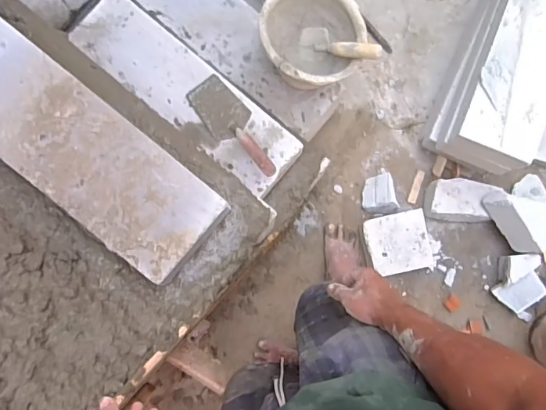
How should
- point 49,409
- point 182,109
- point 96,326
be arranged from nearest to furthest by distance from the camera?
1. point 49,409
2. point 96,326
3. point 182,109

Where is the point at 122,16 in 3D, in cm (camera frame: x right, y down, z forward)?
(-37.4, -46.6, 119.5)

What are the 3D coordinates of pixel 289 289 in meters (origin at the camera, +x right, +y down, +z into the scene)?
(0.053, 0.274, 1.411)

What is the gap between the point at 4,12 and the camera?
3.309 feet

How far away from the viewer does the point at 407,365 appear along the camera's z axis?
0.550 meters

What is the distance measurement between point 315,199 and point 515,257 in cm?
64.6

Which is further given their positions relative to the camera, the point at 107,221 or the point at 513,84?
the point at 513,84

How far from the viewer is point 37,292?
821 millimetres

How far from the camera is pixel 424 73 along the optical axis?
60.15 inches

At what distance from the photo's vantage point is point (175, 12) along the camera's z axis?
4.380 feet

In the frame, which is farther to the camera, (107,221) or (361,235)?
(361,235)

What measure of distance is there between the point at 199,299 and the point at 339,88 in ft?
2.426

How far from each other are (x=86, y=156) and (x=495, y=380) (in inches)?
30.60

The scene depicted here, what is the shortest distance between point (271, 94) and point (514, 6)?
697 millimetres

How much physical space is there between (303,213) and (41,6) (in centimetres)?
86.9

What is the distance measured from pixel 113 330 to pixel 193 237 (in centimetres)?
22.3

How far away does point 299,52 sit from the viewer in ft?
4.083

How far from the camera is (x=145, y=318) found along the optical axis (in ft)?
2.848

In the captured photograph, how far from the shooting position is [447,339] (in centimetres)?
47.7

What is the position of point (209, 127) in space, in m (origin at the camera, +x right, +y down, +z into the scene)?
(-0.155, -0.189, 1.145)

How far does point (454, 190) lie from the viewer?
1340 millimetres

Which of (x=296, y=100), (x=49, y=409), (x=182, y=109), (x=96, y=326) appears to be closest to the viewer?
(x=49, y=409)
